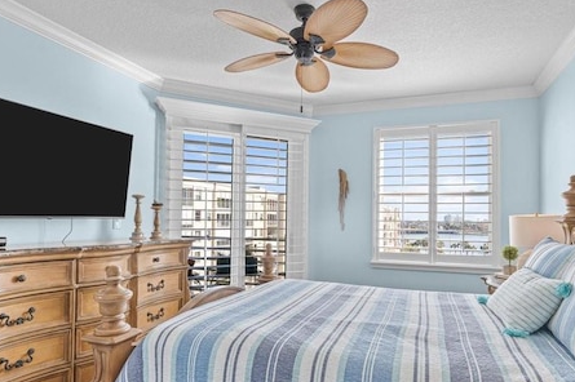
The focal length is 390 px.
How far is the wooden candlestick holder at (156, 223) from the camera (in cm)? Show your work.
Edges: (157, 201), (155, 240)
Physical size ~ 34.4 cm
Size in pixels = sqrt((157 - 155)**2 + (240 - 201)**2) = 39 px
Distance from the camera = focal length * physical size / size in pixels = 390 * 34.4 / 39 = 344.0 cm
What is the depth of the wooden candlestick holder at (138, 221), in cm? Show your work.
Edges: (137, 193), (137, 243)
Physical size ~ 40.0 cm
Size in pixels = 243 - 193 = 50 px
Distance from the camera = focal length * physical size / size in pixels = 390 * 40.0 / 50 = 312.0 cm
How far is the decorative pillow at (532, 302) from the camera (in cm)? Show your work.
Edges: (505, 332), (566, 281)
Physical size ~ 32.4 cm
Size in pixels = sqrt((566 - 505)**2 + (332 - 281)**2) = 80 px
Distance from the camera = focal length * physical size / size in pixels = 390 * 32.4 / 80 = 157.9 cm
